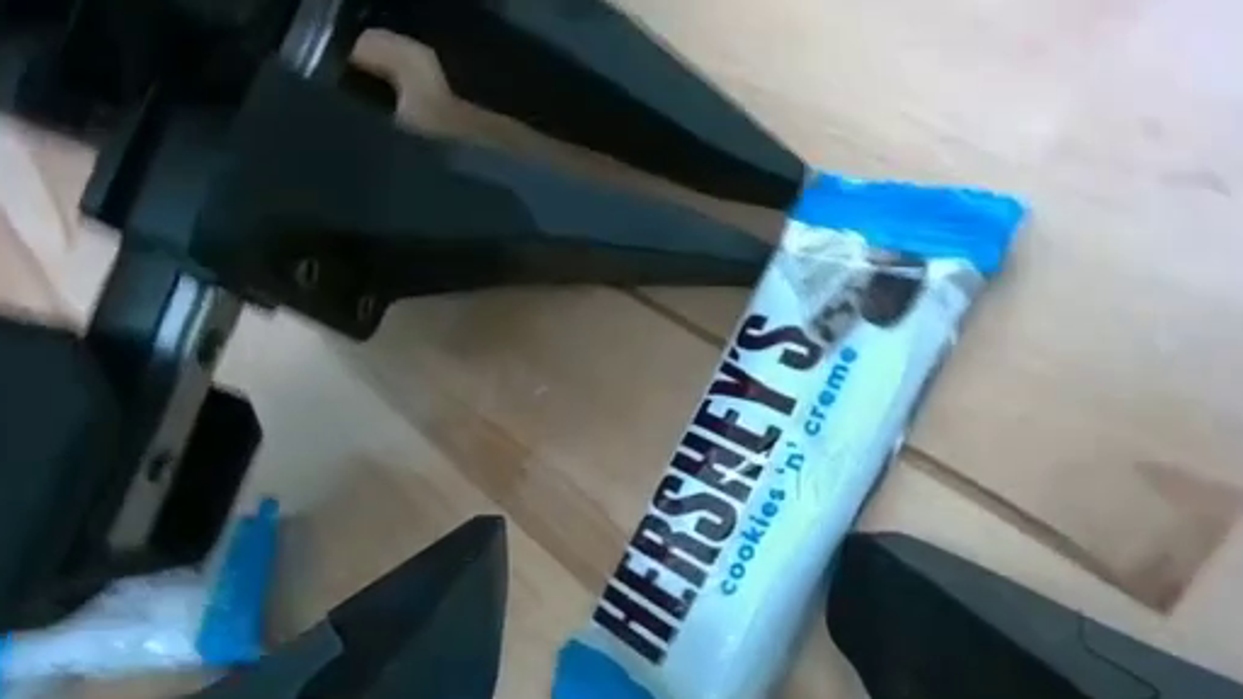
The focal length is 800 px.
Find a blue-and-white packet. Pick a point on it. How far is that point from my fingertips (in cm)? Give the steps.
Where the fingertips would meet: pixel (701, 561), depth: about 10.9 cm
Blue-and-white packet: pixel (889, 253), depth: about 9.6 cm
Ahead = object depth - fingertip depth = 9.6 - 10.9 = -1.3 cm
Right of the fingertips: about 2.2 cm
Down from the fingertips: about -3.9 cm
Total distance = sqrt(ahead^2 + right^2 + down^2) = sqrt((-1.3)^2 + 2.2^2 + (-3.9)^2) = 4.7 cm
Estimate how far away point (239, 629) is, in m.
0.143
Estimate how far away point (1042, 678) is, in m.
0.068
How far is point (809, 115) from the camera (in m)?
0.114
